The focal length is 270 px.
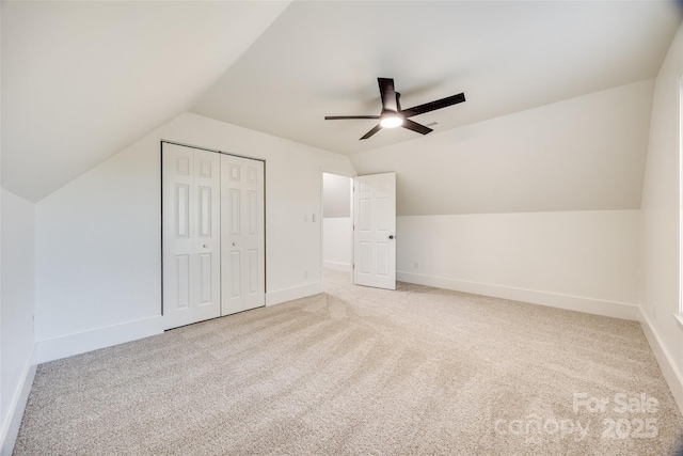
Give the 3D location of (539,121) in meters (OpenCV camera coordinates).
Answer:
(2.24, -1.21, 3.07)

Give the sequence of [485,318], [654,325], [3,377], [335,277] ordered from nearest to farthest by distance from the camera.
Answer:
[3,377] < [654,325] < [485,318] < [335,277]

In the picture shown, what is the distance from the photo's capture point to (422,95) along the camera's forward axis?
2656mm

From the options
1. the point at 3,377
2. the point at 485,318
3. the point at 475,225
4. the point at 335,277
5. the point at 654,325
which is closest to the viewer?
the point at 3,377

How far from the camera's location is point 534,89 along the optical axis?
2576 mm

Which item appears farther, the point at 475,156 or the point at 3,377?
the point at 475,156

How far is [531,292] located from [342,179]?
158 inches

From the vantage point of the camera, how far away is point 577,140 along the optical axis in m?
3.07

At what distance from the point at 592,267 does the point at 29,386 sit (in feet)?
19.2

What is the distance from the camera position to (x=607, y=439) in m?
1.49

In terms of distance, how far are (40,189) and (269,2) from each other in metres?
2.18

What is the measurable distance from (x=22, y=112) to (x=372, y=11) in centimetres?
176

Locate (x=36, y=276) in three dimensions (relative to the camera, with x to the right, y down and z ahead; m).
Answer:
(-2.56, 0.40, 2.28)

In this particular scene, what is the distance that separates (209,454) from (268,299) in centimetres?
248

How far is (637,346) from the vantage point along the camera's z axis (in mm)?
2578

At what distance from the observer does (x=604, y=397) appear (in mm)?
1833

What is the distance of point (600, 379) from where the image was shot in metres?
2.05

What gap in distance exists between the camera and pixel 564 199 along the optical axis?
12.0ft

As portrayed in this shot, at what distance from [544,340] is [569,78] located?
249cm

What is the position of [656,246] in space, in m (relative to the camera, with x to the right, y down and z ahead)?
(2.85, 0.16, 2.45)

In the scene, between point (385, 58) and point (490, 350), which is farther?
point (490, 350)

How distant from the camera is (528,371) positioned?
2.18 meters

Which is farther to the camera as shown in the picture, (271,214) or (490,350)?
(271,214)
